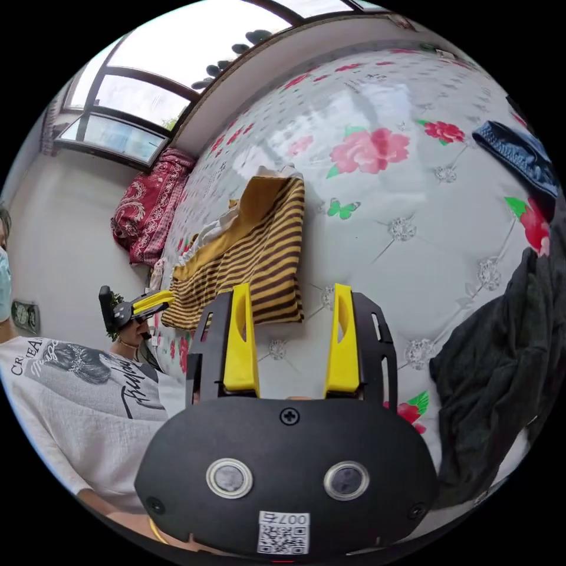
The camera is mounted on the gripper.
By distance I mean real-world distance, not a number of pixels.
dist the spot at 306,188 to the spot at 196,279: 287 mm
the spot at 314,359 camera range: 177 mm
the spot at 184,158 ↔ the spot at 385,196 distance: 1738 mm
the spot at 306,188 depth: 234 mm
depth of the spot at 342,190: 193 mm
